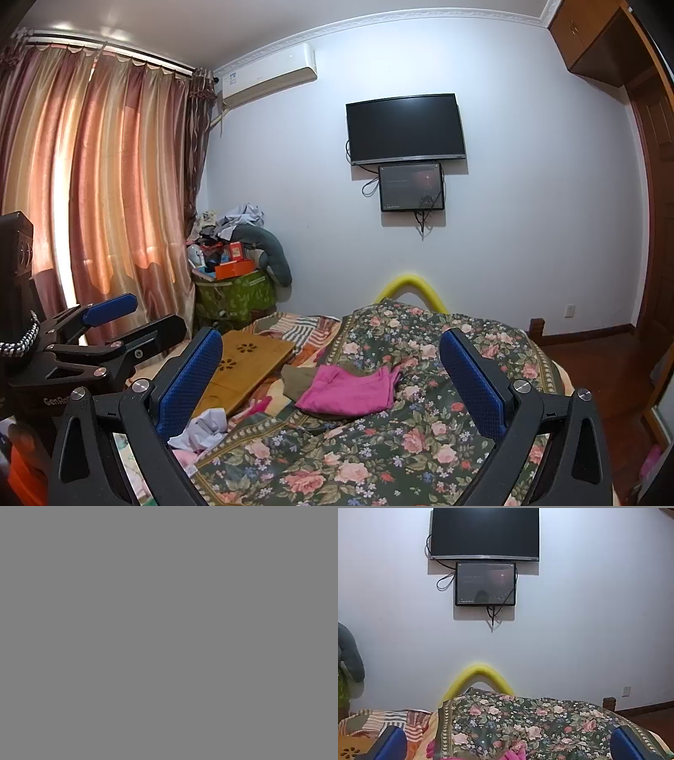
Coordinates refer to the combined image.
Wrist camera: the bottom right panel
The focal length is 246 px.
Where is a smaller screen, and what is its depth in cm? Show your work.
Position in the image: (485, 583)
Endpoints: (455, 583), (515, 583)
Apparent size = 515 − 455 = 60 px
Actual size ≈ 39.4 cm
Depth = focal length × actual size / apparent size = 246 × 39.4 / 60 = 161.5 cm
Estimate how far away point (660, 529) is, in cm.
174.8
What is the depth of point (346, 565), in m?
1.408
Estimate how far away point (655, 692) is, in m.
2.111
